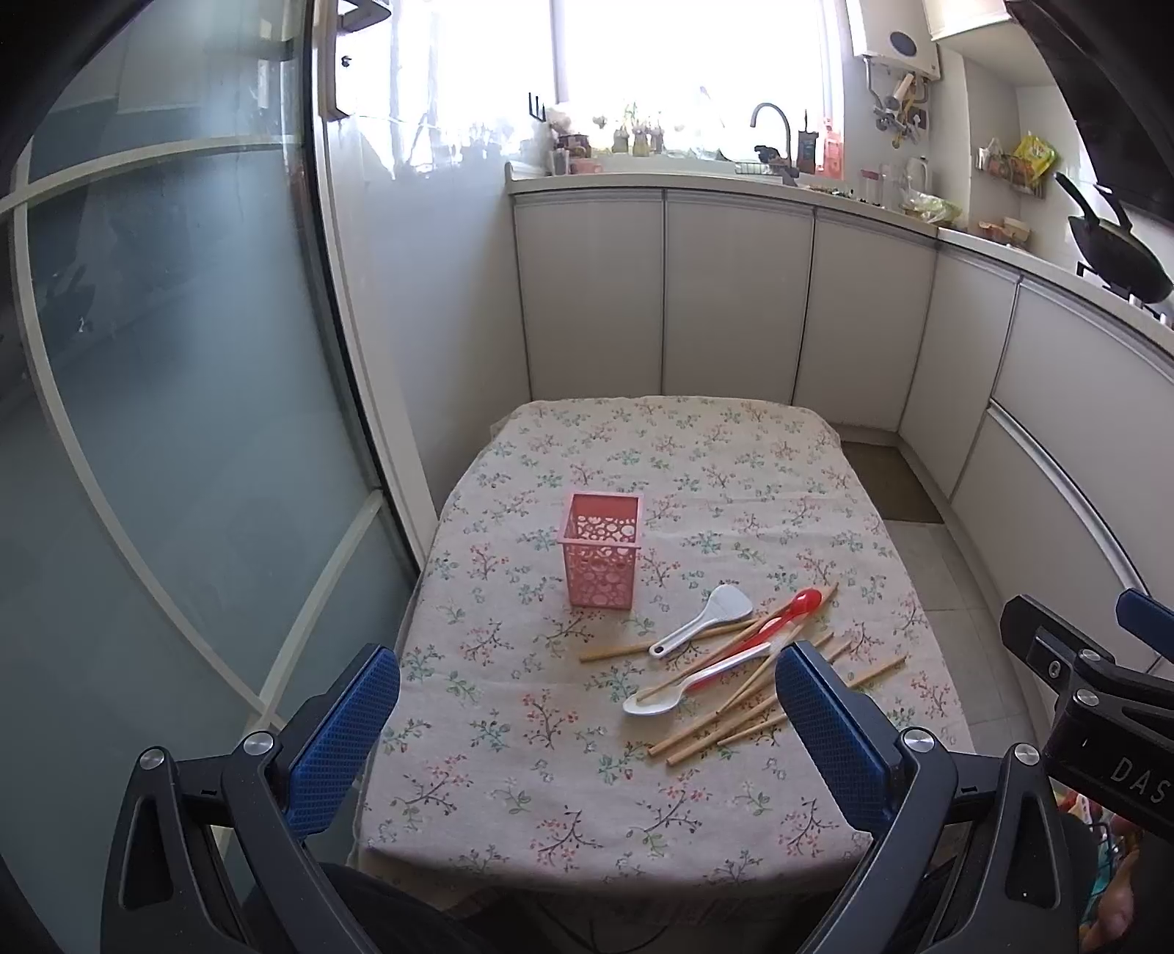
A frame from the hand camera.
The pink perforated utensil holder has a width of 7.0 cm.
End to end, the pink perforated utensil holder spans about 12.0 cm.
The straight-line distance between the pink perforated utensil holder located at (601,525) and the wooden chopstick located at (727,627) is 17.6 cm.
